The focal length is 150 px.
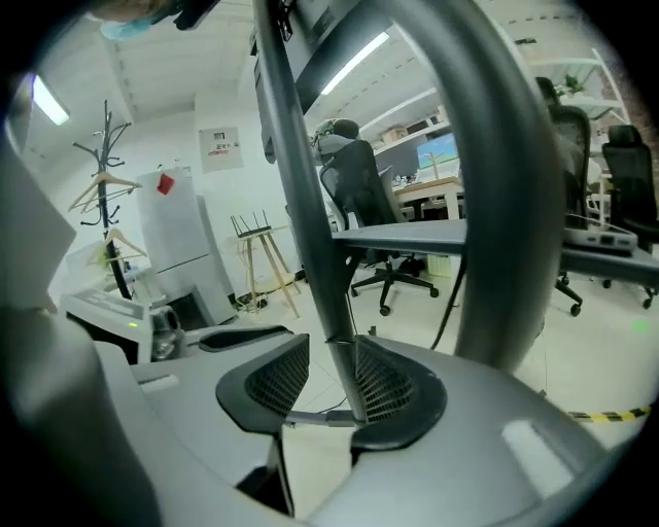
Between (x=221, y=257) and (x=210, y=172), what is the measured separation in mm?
975

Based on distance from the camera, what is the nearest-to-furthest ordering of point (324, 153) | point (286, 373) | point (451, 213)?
point (286, 373)
point (451, 213)
point (324, 153)

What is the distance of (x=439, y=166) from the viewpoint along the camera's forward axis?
91.4cm

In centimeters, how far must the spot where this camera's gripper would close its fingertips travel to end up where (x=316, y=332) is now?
95.4

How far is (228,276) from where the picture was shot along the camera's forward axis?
1540mm

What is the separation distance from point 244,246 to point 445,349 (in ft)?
6.411

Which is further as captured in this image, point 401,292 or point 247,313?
point 247,313

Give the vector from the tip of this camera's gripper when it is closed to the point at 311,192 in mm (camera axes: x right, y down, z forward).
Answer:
(-17, -137, 77)

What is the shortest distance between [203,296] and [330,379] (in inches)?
48.76

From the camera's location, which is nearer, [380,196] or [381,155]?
[380,196]

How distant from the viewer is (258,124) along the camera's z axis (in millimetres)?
1555

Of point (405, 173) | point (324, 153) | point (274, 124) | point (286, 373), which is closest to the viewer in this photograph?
point (286, 373)

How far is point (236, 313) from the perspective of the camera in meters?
1.361

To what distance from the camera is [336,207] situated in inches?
44.52

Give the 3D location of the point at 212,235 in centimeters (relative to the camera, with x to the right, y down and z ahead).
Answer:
(-126.6, -26.6, 141.8)

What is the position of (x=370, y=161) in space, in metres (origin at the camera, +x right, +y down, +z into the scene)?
(0.207, -0.521, 0.721)

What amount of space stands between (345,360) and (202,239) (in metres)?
1.484

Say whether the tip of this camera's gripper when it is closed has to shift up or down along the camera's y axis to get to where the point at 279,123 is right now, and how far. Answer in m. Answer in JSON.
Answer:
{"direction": "up", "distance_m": 0.234}

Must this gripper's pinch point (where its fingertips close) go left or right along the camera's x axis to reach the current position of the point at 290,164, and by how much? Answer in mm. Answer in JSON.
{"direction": "left", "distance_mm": 43}

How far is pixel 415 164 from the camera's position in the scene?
1.275 metres

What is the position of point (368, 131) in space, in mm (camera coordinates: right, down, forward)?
(525, -1815, 1781)

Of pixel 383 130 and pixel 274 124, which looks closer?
pixel 274 124

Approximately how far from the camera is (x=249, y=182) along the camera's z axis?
1.608 metres

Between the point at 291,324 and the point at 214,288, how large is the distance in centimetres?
79.5

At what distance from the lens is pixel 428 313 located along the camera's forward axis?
0.831 meters

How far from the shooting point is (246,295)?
5.486ft

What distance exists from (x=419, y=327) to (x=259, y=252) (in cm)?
167.7
